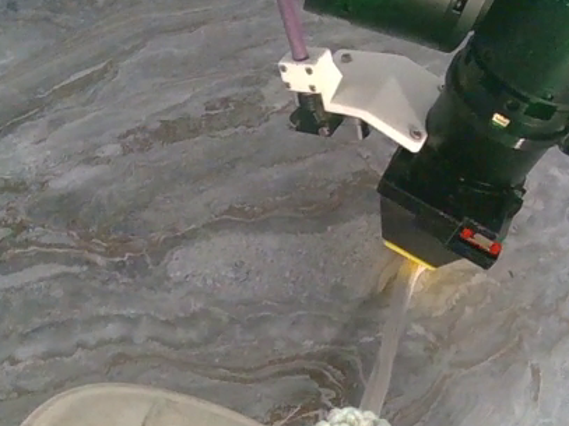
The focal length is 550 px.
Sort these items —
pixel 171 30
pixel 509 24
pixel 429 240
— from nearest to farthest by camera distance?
pixel 509 24 → pixel 429 240 → pixel 171 30

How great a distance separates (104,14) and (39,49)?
0.239ft

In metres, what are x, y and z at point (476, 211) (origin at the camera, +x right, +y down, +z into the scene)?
(0.088, -0.001, 0.244)

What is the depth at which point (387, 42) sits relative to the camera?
20.81 inches

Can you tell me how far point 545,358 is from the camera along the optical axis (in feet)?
0.979

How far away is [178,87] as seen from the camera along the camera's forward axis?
1.492 ft

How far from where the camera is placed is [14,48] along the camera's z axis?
1.556ft

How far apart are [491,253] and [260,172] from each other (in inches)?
7.40

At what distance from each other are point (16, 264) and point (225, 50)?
261 mm

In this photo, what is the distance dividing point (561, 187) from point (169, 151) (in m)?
0.292

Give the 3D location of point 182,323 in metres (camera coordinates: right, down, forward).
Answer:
(-0.055, 0.061, 0.304)

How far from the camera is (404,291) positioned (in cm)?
32.7

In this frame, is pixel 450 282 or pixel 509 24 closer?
pixel 509 24

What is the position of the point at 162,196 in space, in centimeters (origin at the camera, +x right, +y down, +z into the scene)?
(-7.8, -1.0, 37.0)

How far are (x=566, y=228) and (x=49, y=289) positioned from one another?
0.337 m

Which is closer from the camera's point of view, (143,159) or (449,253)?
(449,253)

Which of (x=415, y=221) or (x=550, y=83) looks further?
(x=415, y=221)

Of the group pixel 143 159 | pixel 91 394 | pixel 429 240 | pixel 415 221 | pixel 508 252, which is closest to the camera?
pixel 91 394

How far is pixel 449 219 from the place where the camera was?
24.3 cm

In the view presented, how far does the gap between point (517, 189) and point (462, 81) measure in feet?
0.217

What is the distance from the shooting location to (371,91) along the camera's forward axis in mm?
270

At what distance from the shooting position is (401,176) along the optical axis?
25.4 centimetres

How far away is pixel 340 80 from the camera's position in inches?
10.76
